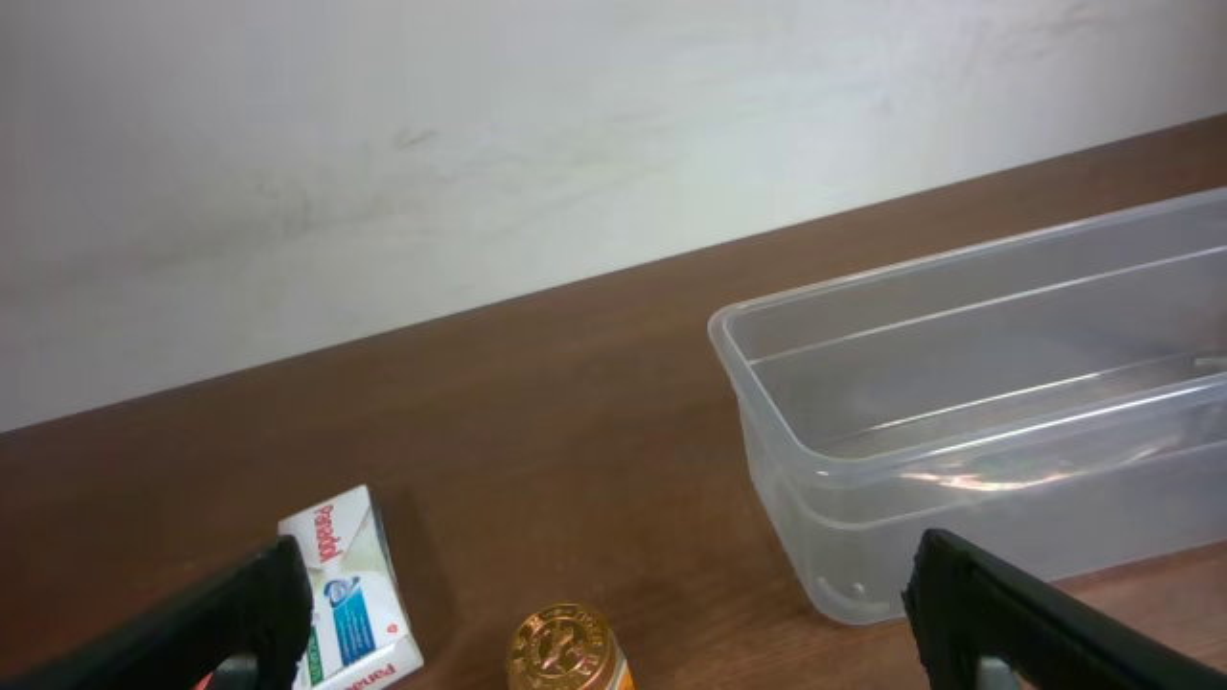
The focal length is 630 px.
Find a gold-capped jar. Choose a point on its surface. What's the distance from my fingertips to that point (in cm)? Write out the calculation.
Where the fingertips would meet: at (609, 566), depth ≈ 9.5 cm
Gold-capped jar: at (564, 654), depth ≈ 21.8 cm
Ahead = object depth − fingertip depth = 21.8 − 9.5 = 12.3 cm
Right of the fingertips ≈ -1.7 cm
Down from the fingertips ≈ 7.5 cm
Total distance = √(ahead² + right² + down²) = √(12.3² + (-1.7)² + 7.5²) = 14.5 cm
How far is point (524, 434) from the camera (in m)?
0.425
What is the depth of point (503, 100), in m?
0.548
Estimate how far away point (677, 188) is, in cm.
61.2
